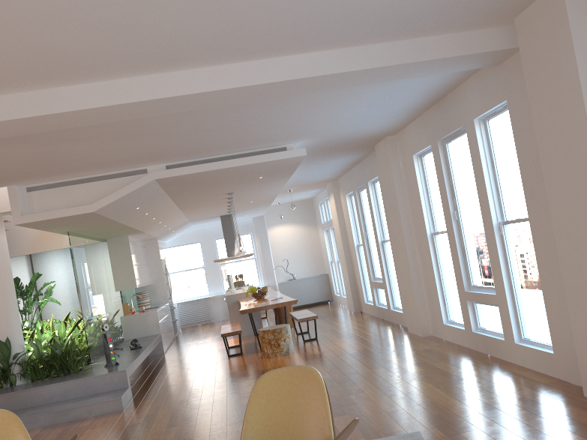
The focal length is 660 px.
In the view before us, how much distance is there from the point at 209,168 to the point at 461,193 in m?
2.90

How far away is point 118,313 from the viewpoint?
482 inches

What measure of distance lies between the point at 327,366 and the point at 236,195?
4.17 metres

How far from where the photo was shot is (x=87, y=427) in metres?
6.91

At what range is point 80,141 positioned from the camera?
5974mm

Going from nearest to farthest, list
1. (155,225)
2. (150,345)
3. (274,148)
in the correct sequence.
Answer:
(274,148), (150,345), (155,225)

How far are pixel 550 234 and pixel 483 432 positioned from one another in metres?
1.67

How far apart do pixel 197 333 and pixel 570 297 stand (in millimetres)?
11282

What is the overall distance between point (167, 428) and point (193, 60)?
137 inches

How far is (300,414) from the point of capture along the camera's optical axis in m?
3.75

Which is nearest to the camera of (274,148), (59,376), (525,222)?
(525,222)

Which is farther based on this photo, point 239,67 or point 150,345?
point 150,345

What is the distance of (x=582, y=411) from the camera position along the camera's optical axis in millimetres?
4393

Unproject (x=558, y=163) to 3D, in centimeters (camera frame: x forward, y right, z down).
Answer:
(455, 184, -39)

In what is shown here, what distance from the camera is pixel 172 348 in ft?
42.6

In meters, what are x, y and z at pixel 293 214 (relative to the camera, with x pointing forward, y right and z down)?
(17.36, 0.00, -0.13)

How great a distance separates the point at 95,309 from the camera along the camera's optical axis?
1036 cm

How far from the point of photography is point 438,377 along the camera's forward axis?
20.3ft

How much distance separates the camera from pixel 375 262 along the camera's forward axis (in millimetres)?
11707

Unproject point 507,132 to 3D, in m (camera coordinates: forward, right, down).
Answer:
(5.81, 1.88, -0.77)

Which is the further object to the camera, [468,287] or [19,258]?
[19,258]

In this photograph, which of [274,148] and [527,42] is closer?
[527,42]

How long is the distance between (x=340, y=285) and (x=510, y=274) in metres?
9.49
